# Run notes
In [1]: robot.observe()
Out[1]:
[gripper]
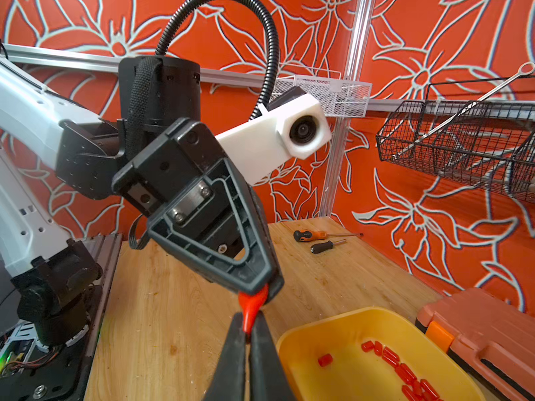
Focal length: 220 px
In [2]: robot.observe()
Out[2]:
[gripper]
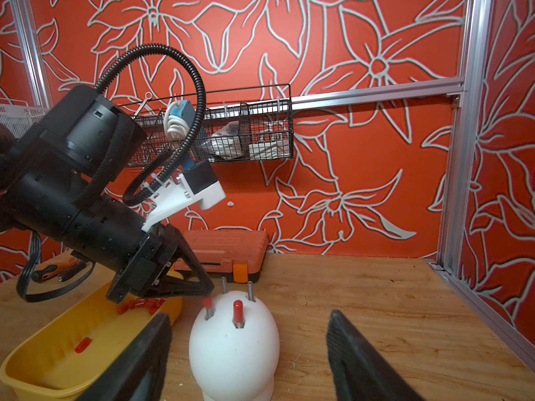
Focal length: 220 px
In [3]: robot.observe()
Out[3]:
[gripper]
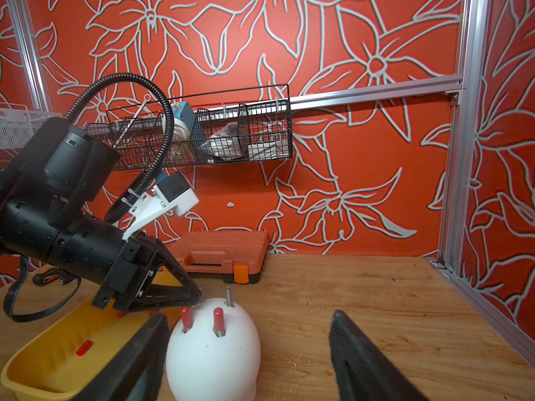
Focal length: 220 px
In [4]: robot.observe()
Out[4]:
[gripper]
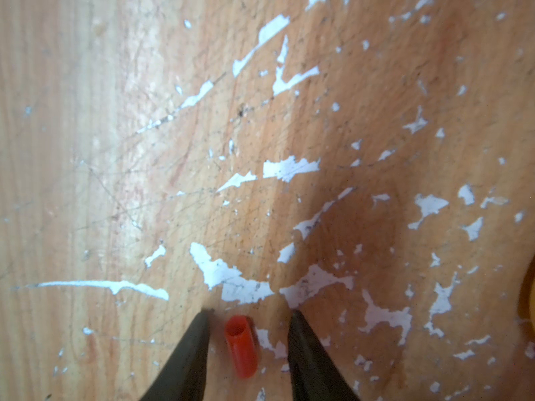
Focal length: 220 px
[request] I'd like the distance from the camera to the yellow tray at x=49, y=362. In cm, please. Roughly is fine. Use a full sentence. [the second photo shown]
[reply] The range from the camera to the yellow tray at x=49, y=362 is 32 cm.
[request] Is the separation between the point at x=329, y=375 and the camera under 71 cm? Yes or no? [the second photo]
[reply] yes
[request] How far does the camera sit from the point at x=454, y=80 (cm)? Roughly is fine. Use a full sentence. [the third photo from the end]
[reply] Looking through the camera, the point at x=454, y=80 is about 58 cm away.
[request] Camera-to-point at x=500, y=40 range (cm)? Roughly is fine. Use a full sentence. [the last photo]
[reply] The point at x=500, y=40 lies at roughly 8 cm from the camera.
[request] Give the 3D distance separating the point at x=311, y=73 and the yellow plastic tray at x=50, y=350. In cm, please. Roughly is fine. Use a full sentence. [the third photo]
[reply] Measured in 3D, the distance from the point at x=311, y=73 to the yellow plastic tray at x=50, y=350 is 77 cm.
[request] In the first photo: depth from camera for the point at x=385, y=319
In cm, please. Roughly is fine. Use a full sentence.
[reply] The distance from the camera to the point at x=385, y=319 is 41 cm.
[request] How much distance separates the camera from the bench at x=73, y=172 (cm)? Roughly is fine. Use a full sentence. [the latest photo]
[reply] From where the picture was taken, the bench at x=73, y=172 is about 7 cm away.
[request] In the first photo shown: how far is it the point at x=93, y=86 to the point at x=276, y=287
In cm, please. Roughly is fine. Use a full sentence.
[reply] Measured point to point, the point at x=93, y=86 and the point at x=276, y=287 are 64 cm apart.
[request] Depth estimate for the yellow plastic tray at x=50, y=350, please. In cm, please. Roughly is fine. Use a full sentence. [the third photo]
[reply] The yellow plastic tray at x=50, y=350 sits 33 cm from the camera.
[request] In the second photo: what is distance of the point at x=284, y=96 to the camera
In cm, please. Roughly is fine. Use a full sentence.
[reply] Seen from the camera, the point at x=284, y=96 lies at a depth of 64 cm.
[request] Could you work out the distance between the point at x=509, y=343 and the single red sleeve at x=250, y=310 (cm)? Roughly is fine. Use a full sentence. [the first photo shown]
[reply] distance from the point at x=509, y=343 to the single red sleeve at x=250, y=310 is roughly 52 cm
